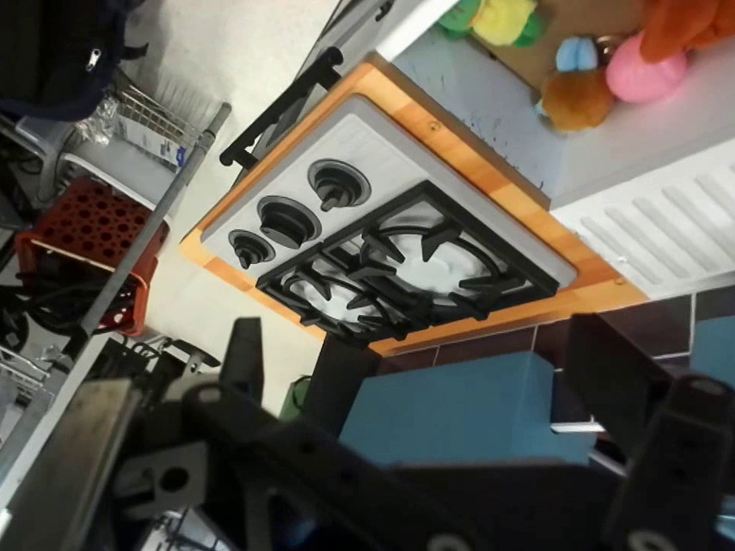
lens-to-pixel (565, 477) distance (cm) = 9.0
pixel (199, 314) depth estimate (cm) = 255.2
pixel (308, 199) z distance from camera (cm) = 46.7
